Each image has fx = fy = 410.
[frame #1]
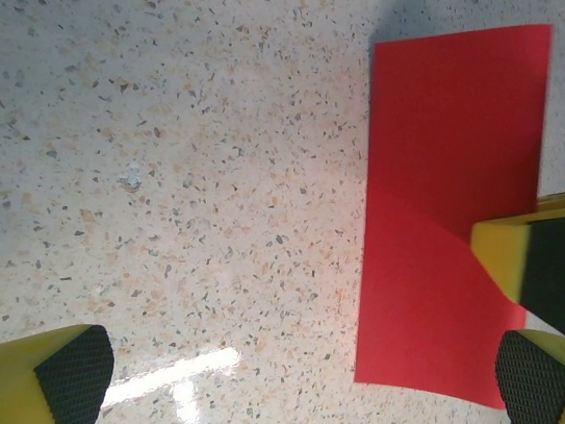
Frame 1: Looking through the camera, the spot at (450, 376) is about 8.6 inches away.
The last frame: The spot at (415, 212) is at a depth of 8.5 inches.
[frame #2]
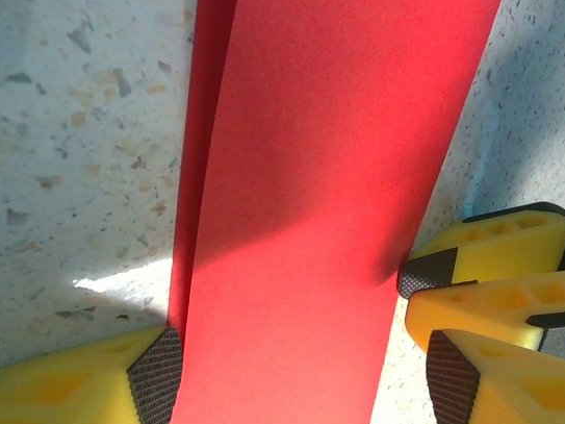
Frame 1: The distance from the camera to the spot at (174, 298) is 6.3 inches.
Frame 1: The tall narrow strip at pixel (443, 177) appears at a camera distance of 8.1 inches.
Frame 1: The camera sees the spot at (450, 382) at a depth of 8.6 inches.
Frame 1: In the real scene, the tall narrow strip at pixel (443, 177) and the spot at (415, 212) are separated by 0.9 inches, point to point.
